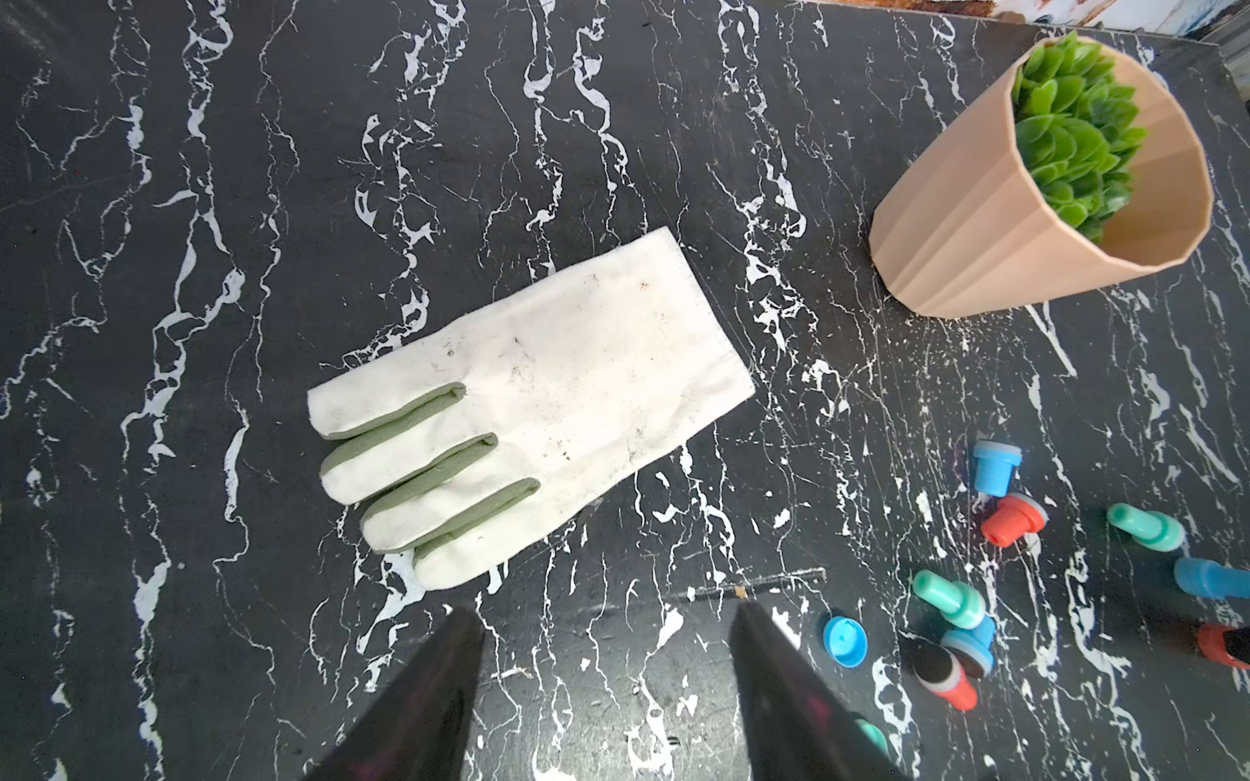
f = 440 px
Q1. Give the true size of the white glove along its longest axis. Answer in cm. Roughly is fine.
A1. 25 cm

Q2. How wide does the white glove measure? Answer in cm. Roughly is fine.
A2. 13 cm

Q3. Need depth of the plant pot from the camera. Answer in cm. Roughly is fine.
A3. 26 cm

Q4. Please tell me the depth of the green succulent as seen from the camera. Answer in cm. Roughly is fine.
A4. 23 cm

